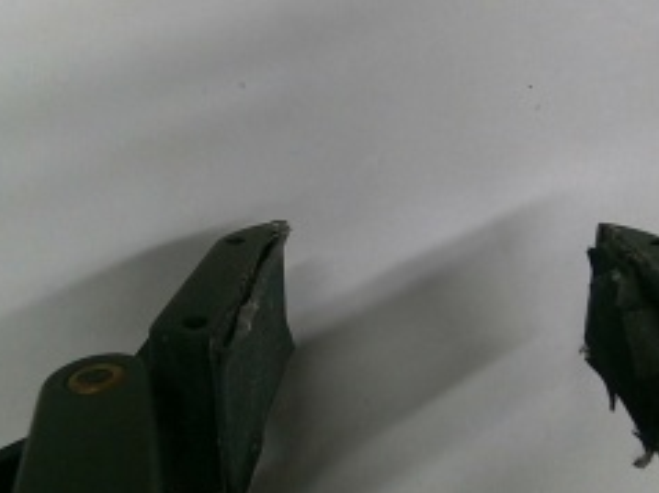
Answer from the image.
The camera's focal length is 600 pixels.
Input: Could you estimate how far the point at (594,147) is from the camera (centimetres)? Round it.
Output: 13 centimetres
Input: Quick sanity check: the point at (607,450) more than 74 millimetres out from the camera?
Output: yep
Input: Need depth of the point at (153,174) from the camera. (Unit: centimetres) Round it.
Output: 12 centimetres
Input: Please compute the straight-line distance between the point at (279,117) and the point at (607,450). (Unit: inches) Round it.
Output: 4 inches
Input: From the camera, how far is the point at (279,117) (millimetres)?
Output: 122 millimetres
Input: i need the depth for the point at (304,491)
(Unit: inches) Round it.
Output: 4 inches
